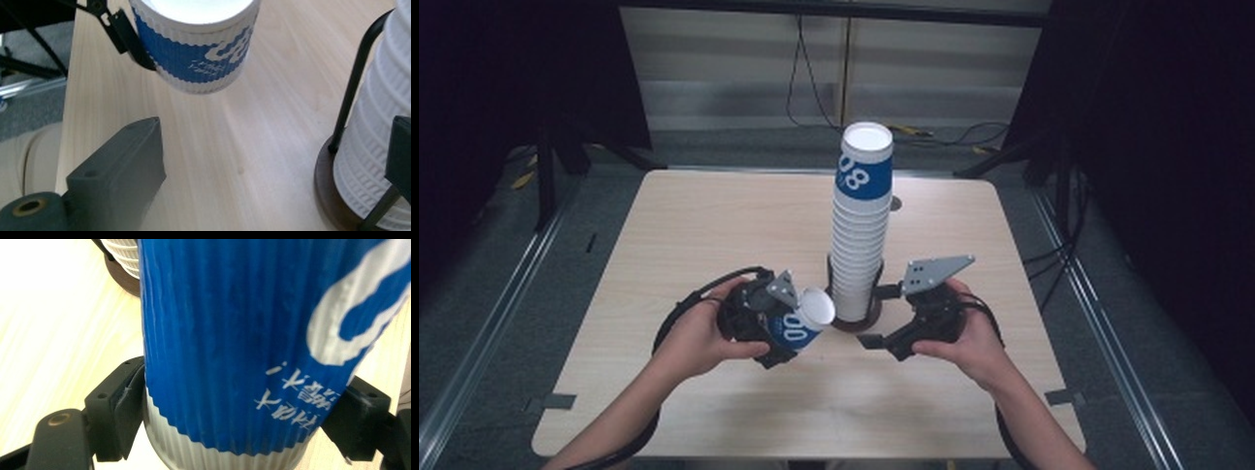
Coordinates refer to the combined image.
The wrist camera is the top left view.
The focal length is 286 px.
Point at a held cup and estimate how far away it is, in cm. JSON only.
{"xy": [196, 24], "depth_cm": 11.8}
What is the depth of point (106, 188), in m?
0.063
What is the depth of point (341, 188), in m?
0.198
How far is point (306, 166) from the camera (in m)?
0.234
